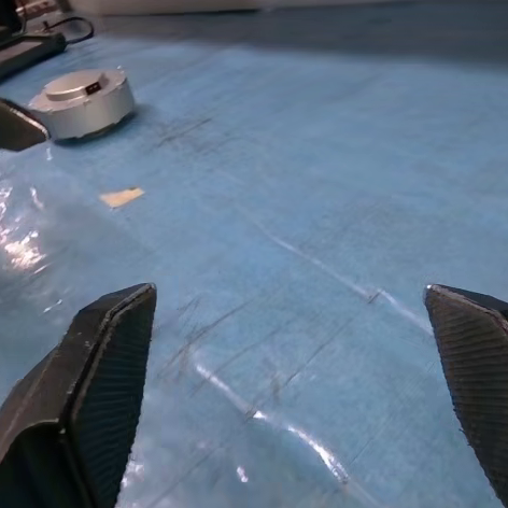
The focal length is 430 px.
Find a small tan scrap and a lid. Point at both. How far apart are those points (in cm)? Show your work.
Small tan scrap: at (122, 196), depth: about 29.0 cm
Lid: at (74, 88), depth: about 36.8 cm
Offset across the image: about 12.6 cm
Depth offset = 36.8 - 29.0 = 7.8 cm
Total distance = sqrt(offset across the image^2 + depth offset^2) = sqrt(12.6^2 + 7.8^2) = 14.8 cm
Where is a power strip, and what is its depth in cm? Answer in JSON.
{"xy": [0, 64], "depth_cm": 68.1}
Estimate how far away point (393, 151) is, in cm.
26.1
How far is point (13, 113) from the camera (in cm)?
21.9
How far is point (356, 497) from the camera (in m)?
0.119
